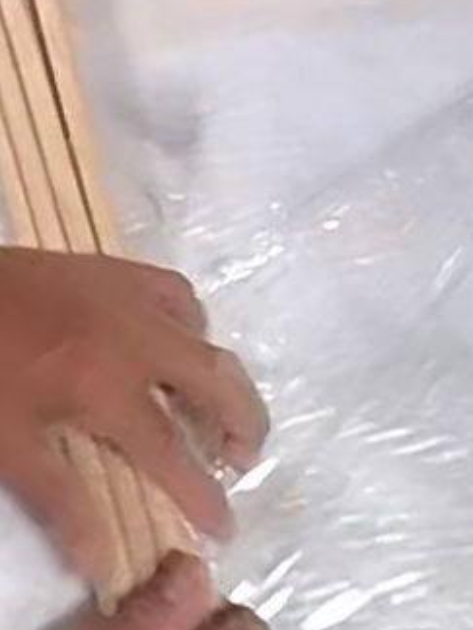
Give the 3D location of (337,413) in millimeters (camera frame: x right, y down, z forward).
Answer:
(47, 45, 562)

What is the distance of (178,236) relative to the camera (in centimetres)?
60.1

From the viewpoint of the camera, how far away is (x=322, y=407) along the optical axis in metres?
0.563

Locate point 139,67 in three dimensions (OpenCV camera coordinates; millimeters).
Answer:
(-55, -143, 649)

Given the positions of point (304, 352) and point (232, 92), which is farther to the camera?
point (232, 92)

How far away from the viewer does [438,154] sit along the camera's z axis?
62.6 centimetres

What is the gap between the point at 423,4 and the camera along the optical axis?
2.173ft

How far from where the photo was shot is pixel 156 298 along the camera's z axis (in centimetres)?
52.5

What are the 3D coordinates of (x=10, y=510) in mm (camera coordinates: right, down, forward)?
(-103, 88, 533)

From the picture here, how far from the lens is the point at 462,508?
1.783 ft

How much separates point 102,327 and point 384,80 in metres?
0.250

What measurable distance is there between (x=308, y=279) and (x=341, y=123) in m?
0.100

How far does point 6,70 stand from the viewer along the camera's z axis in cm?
59.1

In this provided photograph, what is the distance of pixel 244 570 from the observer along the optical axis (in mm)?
534

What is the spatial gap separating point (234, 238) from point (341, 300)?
63mm

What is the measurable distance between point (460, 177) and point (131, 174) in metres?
0.175

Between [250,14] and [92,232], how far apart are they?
0.193m

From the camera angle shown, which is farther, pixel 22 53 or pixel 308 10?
pixel 308 10

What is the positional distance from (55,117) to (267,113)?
127 millimetres

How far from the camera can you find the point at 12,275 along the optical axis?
0.497 metres
